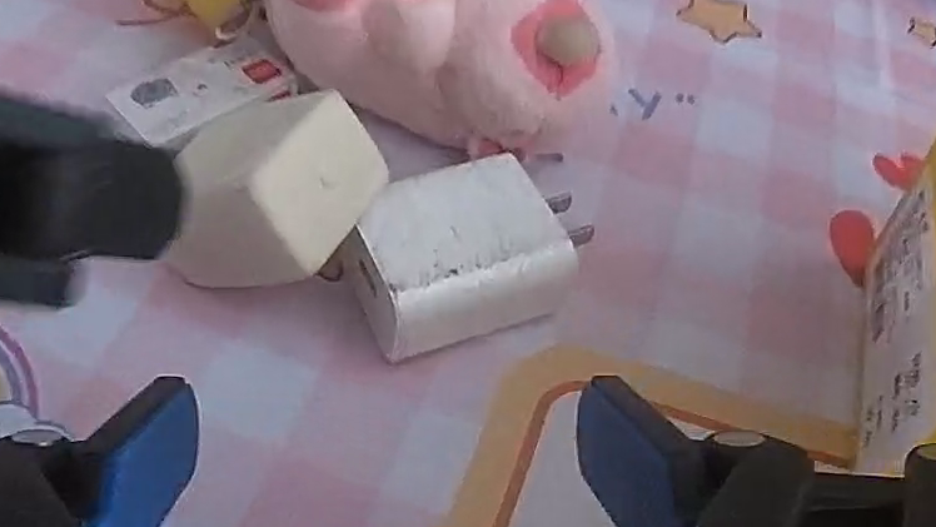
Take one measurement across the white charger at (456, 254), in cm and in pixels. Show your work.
Actual size ≈ 4.5 cm
Edge pixels: (431, 171), (482, 336)
Apparent size = √((482 - 431)² + (336 - 171)²) = 173 px
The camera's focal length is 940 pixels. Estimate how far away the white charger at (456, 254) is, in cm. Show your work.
Depth = focal length · actual size / apparent size = 940 · 4.5 / 173 = 24.5 cm
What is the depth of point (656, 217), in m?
0.281
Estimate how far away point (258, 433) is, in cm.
22.1
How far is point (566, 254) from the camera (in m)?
0.235
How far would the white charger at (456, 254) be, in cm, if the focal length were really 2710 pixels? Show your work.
Depth = focal length · actual size / apparent size = 2710 · 4.5 / 173 = 70.5 cm
